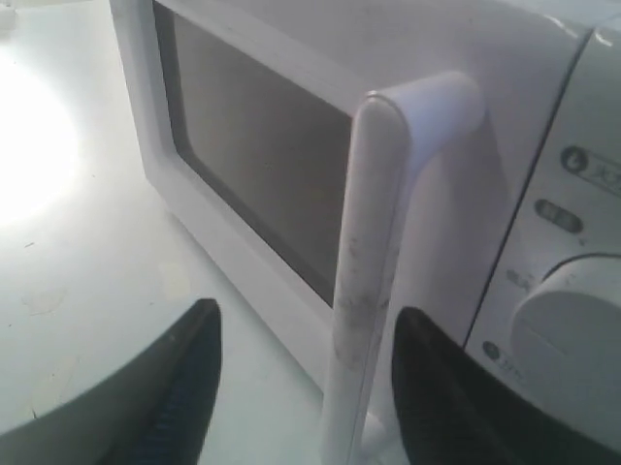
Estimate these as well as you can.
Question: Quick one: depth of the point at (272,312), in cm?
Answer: about 29.0 cm

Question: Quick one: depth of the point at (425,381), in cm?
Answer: about 9.4 cm

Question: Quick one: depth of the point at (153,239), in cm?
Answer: about 39.0 cm

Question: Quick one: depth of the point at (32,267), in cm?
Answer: about 35.9 cm

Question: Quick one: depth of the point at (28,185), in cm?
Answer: about 44.3 cm

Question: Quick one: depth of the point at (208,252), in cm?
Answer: about 34.8 cm

